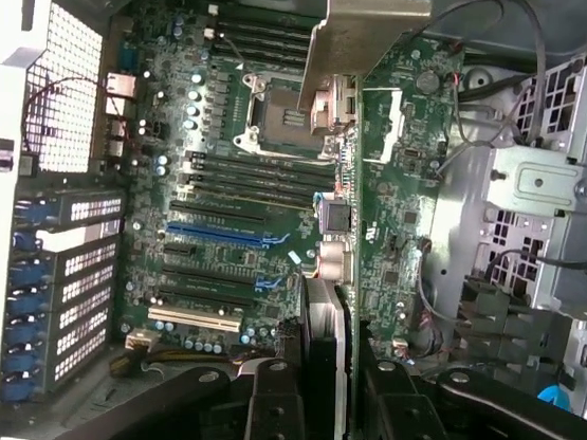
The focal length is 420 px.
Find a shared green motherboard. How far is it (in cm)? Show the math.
Position in the image: (228, 168)
Edges: (244, 346), (298, 16)
Size in pixels = √((298 - 244)² + (346 - 16)²) = 334 px
Real size ≈ 30.7 cm
Distance = focal length × real size / size in pixels = 420 × 30.7 / 334 = 38.6 cm
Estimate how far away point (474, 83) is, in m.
0.392
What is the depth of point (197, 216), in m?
0.387
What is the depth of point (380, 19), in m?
0.087
